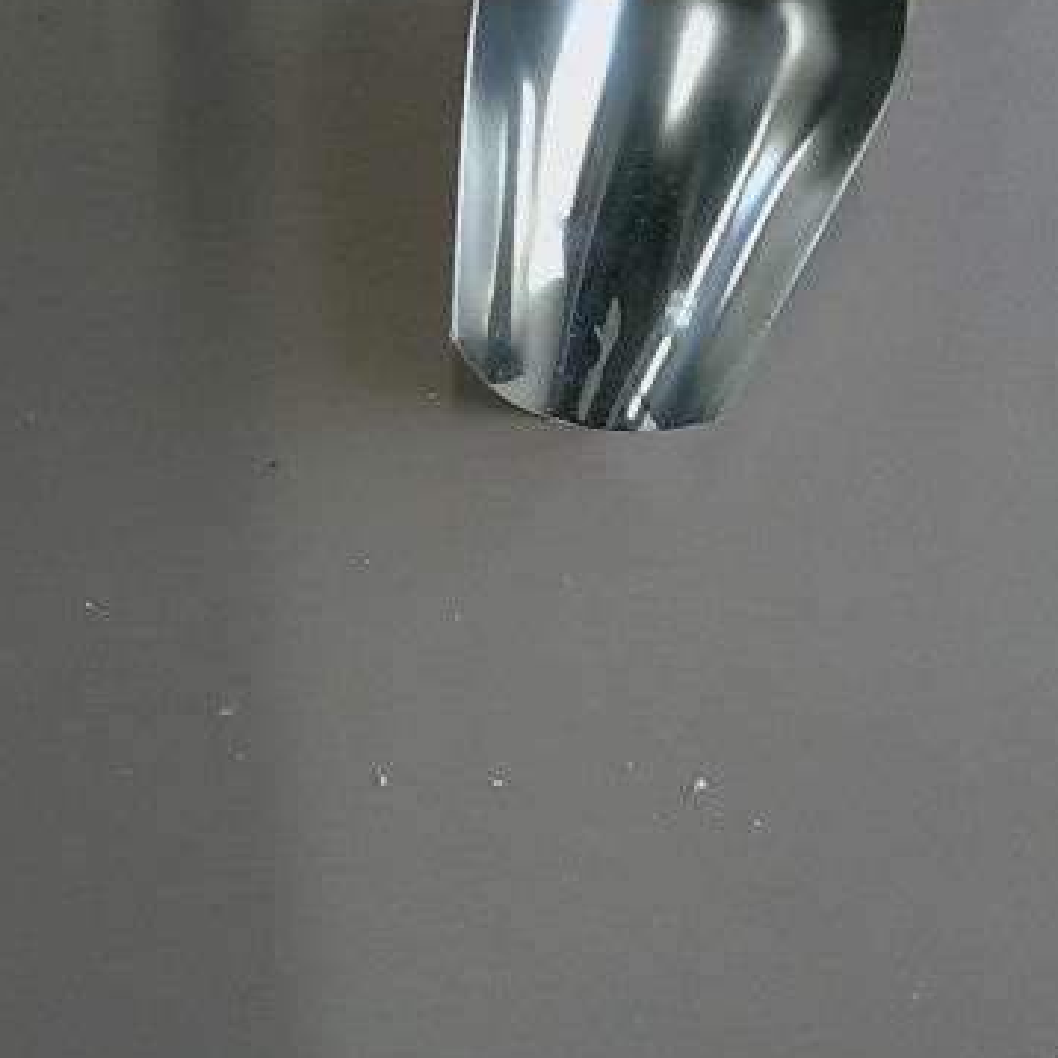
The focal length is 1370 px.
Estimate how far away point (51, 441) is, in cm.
33.5
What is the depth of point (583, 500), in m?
0.34
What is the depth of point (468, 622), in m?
0.34
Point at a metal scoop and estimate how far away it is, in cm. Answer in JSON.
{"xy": [693, 1], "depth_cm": 31.4}
